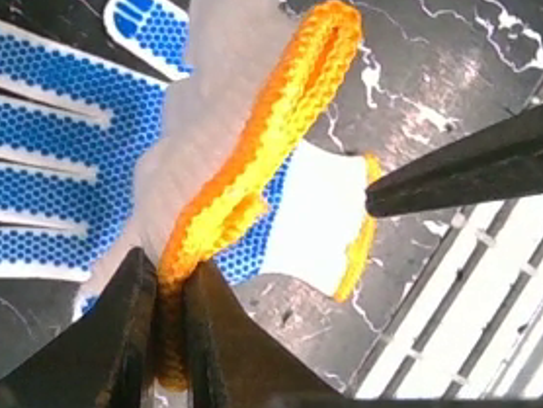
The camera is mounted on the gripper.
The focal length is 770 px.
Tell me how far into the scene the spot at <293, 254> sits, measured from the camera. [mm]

Approximately 381 mm.

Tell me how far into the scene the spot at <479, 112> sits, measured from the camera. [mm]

Approximately 412 mm.

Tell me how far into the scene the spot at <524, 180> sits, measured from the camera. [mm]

Approximately 119 mm.

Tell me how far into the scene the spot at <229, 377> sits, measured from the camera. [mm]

Approximately 85 mm.

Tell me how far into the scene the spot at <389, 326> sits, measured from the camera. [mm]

Approximately 409 mm.

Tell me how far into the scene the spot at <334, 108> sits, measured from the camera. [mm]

Approximately 391 mm.

